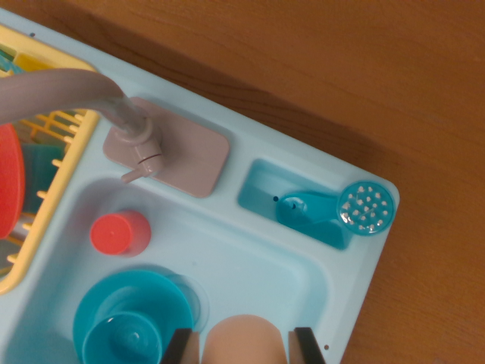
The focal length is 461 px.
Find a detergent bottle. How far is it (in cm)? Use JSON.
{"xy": [244, 341], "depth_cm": 15.0}
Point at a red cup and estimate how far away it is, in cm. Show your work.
Pixel: (120, 233)
Edge pixels: (120, 212), (120, 254)
Apparent size = 254 - 212 = 42 px
Real size ~ 3.1 cm
Depth = focal length * real size / apparent size = 461 * 3.1 / 42 = 34.0 cm
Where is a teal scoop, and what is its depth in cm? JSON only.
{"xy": [333, 208], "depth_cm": 35.7}
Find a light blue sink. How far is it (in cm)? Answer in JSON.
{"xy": [250, 257], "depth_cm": 40.7}
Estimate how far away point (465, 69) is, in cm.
46.6
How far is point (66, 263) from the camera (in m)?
0.376
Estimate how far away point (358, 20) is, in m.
0.464
